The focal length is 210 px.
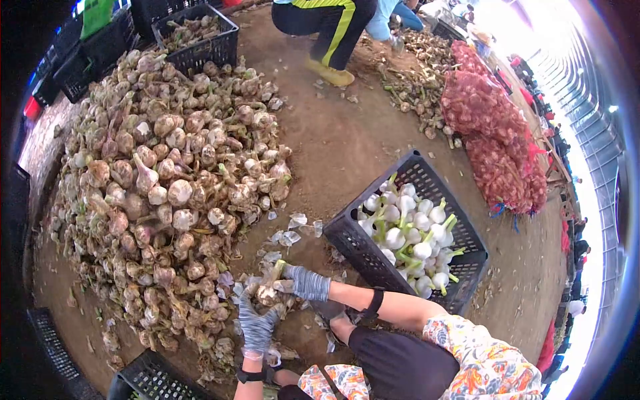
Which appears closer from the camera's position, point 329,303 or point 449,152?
point 329,303

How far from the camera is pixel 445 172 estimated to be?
0.84 m

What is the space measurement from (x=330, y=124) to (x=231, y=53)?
22.34 inches

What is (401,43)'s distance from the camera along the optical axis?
77.0cm

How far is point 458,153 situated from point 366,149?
57.3 centimetres

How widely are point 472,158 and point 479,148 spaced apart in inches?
2.75

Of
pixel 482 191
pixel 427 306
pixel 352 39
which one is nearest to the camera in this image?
pixel 427 306

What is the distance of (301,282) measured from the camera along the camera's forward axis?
0.38 metres

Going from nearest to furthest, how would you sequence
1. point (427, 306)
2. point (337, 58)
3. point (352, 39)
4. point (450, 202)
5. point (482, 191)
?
point (427, 306), point (450, 202), point (352, 39), point (337, 58), point (482, 191)

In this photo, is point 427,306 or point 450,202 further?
point 450,202

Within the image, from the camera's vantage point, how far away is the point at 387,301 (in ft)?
1.18

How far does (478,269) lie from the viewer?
467 mm

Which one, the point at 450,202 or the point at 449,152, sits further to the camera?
the point at 449,152

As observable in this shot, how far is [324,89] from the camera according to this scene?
798 mm

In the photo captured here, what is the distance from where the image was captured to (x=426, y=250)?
503 mm

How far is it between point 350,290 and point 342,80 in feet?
2.82

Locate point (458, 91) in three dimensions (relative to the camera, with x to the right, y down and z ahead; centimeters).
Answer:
(65.5, -52.4, 69.1)

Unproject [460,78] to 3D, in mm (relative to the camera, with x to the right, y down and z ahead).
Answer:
(696, -612, 682)

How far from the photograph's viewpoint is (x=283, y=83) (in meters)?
0.79

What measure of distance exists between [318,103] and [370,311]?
736 millimetres

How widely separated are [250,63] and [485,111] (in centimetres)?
113.1

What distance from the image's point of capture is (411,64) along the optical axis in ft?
3.49

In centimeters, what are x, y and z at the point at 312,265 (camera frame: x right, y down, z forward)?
(-2.1, 18.7, 60.0)
